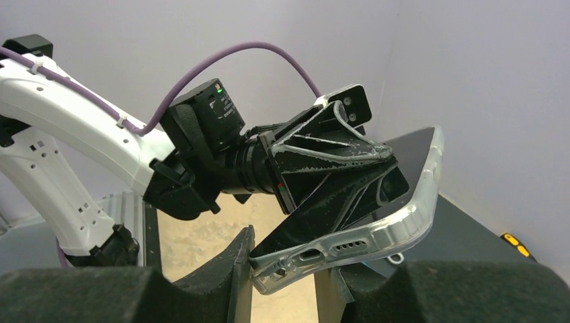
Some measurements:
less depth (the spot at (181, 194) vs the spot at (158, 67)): The spot at (181, 194)
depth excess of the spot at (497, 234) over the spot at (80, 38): 10.7 centimetres
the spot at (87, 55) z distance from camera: 56.8 centimetres
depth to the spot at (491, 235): 59.9 centimetres
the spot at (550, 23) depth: 49.1 centimetres
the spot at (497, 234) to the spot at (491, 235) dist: 8.2 centimetres
